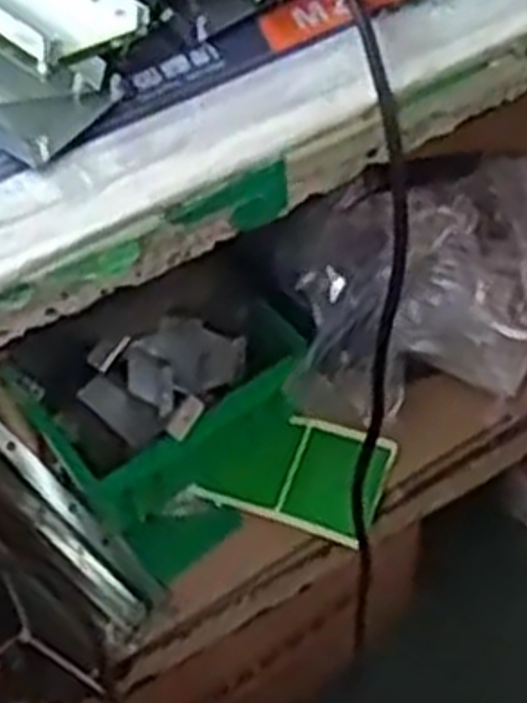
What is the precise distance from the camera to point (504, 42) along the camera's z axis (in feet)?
1.843

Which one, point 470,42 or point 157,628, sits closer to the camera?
point 470,42

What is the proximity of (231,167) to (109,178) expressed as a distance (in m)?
0.053

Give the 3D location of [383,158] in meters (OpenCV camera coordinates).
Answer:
(0.055, -0.089, 0.559)

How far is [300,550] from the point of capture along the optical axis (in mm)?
847

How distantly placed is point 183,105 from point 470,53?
0.443 feet

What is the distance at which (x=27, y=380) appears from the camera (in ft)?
2.746

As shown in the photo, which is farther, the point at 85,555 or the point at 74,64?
the point at 85,555

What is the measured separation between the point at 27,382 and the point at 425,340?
27.8 cm

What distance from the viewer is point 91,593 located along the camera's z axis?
83.5cm

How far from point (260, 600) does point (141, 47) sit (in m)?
0.423

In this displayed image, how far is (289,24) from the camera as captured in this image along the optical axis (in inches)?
22.40

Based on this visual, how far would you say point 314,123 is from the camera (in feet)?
1.755

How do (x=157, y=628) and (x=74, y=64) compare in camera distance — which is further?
(x=157, y=628)

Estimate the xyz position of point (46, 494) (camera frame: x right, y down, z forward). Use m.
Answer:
(-0.152, 0.098, 0.878)

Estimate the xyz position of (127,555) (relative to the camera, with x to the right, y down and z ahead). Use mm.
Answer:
(-91, 135, 849)

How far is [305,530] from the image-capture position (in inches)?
33.23

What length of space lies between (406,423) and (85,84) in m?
0.431

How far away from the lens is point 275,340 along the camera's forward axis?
0.867 metres

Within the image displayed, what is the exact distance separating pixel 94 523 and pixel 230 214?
0.381m

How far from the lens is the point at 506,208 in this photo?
87.4cm
